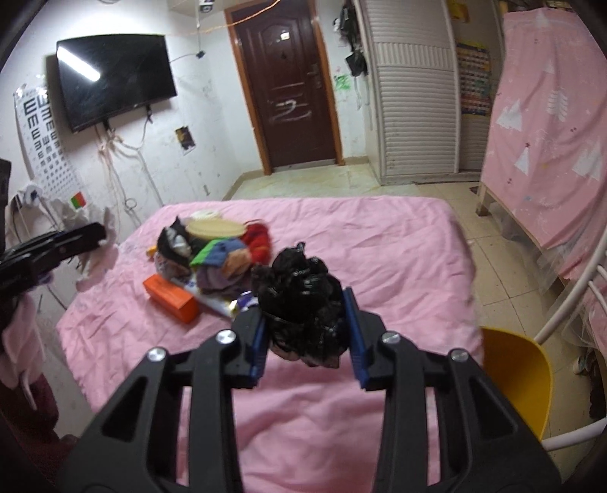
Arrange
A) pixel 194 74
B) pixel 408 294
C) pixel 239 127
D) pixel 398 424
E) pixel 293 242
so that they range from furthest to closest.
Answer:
pixel 239 127, pixel 194 74, pixel 293 242, pixel 408 294, pixel 398 424

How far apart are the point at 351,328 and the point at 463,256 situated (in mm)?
186

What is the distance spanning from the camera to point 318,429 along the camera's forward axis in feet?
0.392

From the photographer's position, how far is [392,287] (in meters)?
0.205

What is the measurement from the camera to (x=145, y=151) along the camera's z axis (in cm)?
111.7

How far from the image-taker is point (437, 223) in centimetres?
24.8

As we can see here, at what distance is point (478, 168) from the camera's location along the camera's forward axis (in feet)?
5.660

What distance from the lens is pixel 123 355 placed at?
0.553 feet

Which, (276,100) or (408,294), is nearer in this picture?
(408,294)

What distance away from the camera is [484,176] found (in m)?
1.202

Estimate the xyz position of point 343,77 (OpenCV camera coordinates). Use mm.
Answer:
(355, -1578, 1868)

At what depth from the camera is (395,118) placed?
1557 mm

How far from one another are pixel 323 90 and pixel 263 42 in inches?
32.91

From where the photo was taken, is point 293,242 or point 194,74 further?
point 194,74

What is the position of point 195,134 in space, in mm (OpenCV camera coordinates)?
(-956, -895, 1689)

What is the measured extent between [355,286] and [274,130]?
245.9cm

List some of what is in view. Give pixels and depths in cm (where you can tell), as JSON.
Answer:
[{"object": "orange box", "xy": [171, 297], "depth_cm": 20.9}, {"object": "scrunched black plastic bag", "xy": [302, 300], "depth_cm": 10.1}, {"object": "eye chart", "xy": [40, 125]}, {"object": "dark TV", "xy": [114, 78]}, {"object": "brown door", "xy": [289, 87], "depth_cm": 201.4}, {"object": "yellow chair seat", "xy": [516, 375]}]

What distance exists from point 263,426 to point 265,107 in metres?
2.572
